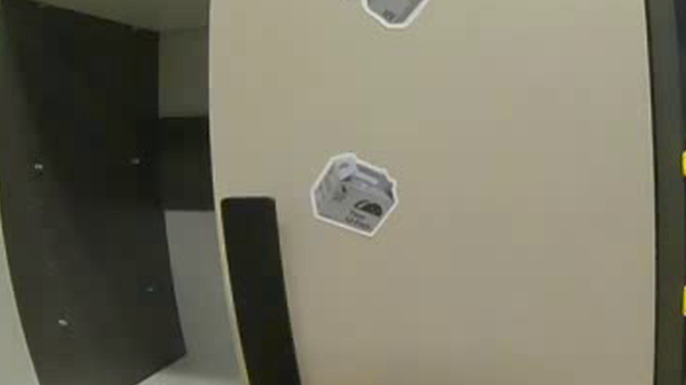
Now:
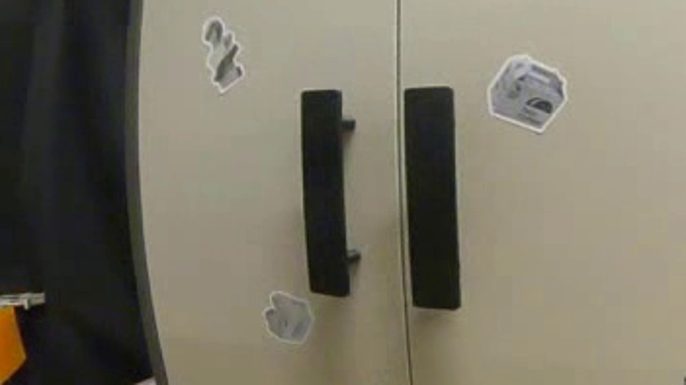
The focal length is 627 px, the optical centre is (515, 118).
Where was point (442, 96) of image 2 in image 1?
[262, 205]
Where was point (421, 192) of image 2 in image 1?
[251, 297]
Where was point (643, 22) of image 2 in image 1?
[476, 114]
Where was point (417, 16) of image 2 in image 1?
[232, 107]
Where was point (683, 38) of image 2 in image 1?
[518, 131]
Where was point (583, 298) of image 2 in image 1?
out of view
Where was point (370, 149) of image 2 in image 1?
[198, 243]
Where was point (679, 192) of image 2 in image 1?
[516, 289]
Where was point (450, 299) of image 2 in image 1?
out of view
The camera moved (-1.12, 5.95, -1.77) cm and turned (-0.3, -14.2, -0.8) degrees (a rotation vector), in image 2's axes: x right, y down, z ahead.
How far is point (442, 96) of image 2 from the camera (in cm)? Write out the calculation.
Match in image 1: (262, 205)
Lens distortion: too large to triangulate
Estimated depth ≈ 34.9 cm
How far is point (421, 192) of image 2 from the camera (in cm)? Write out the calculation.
Match in image 1: (251, 297)
Lens distortion: too large to triangulate
Estimated depth ≈ 35.1 cm
